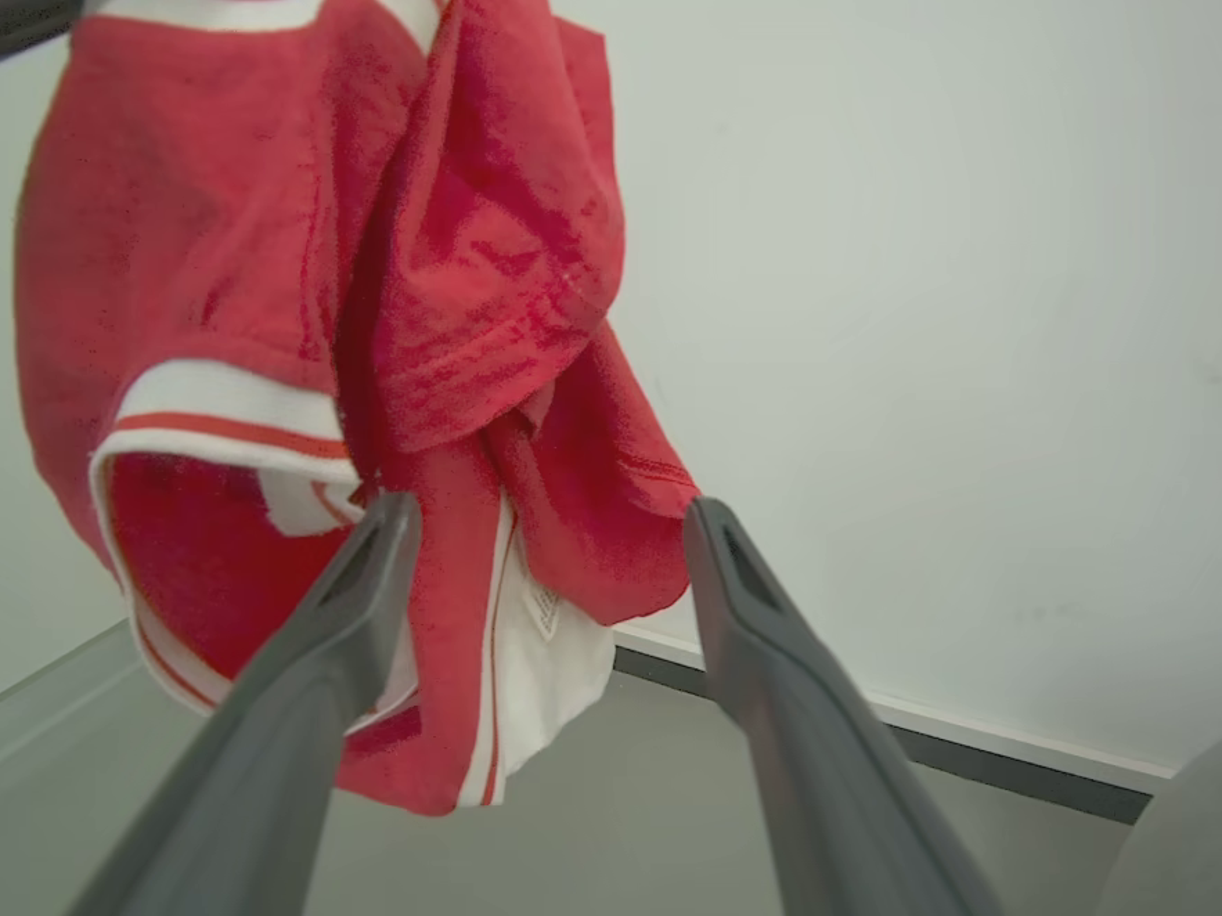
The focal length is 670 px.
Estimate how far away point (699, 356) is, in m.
0.633
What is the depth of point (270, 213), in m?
0.110
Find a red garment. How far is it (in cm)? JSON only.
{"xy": [318, 242], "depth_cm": 11.0}
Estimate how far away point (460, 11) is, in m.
0.129
